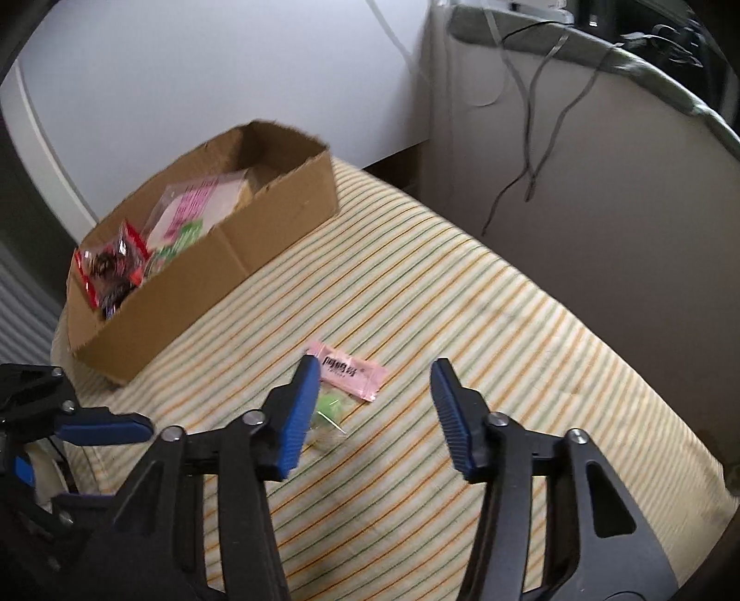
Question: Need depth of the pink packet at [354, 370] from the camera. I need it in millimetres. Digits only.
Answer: 159

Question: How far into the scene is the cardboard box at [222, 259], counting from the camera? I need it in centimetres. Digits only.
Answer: 17.5

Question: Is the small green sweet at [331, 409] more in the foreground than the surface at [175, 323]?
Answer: yes

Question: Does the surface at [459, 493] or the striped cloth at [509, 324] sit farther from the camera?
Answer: striped cloth at [509, 324]

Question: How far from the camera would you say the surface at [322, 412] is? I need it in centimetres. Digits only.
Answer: 14.1

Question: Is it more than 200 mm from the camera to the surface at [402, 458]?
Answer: no

